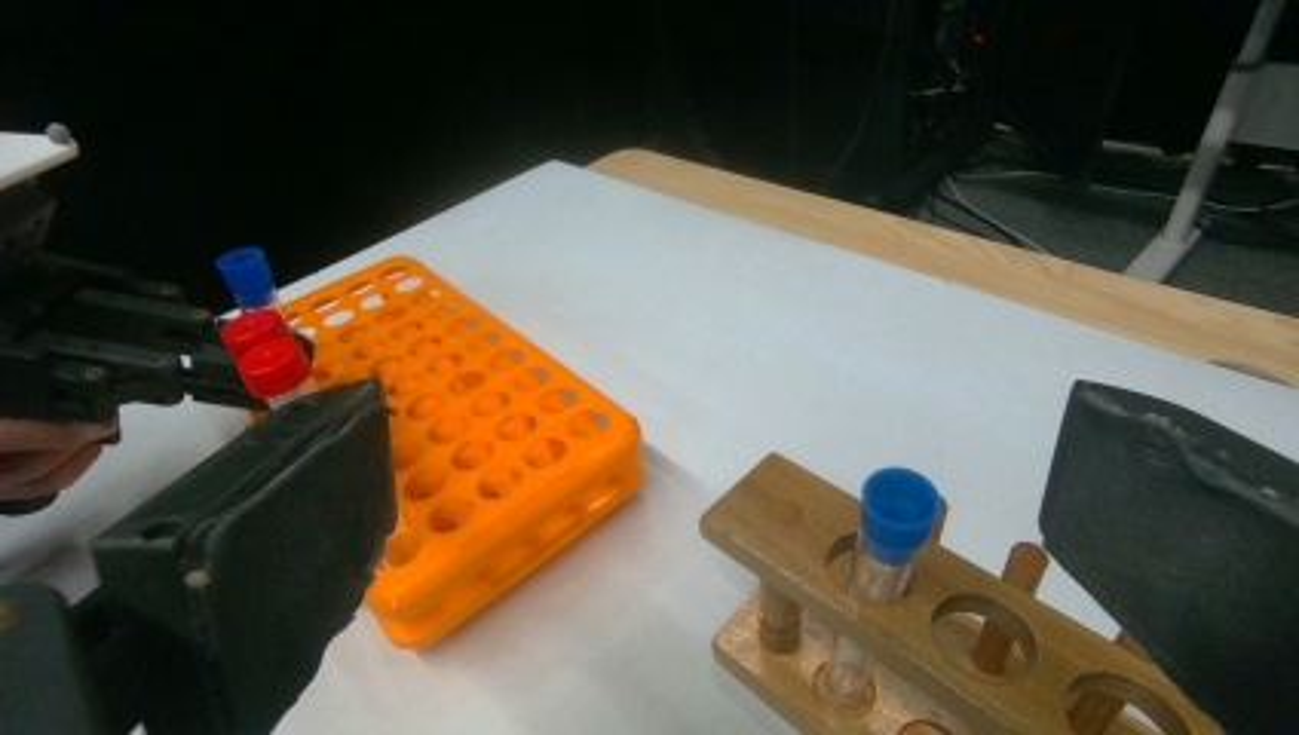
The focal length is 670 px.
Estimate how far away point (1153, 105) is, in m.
1.736
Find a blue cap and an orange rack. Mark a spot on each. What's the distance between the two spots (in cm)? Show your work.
Blue cap: pixel (899, 497), depth ≈ 14.7 cm
Orange rack: pixel (516, 445), depth ≈ 28.0 cm
Offset in the image plane ≈ 11.1 cm
Depth offset = 28.0 - 14.7 = 13.3 cm
Distance = sqrt(offset in the image plane^2 + depth offset^2) = sqrt(11.1^2 + 13.3^2) = 17.3 cm
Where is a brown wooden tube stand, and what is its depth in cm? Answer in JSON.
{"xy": [991, 666], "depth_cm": 16.4}
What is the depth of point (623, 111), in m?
1.655
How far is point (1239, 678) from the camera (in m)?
0.063
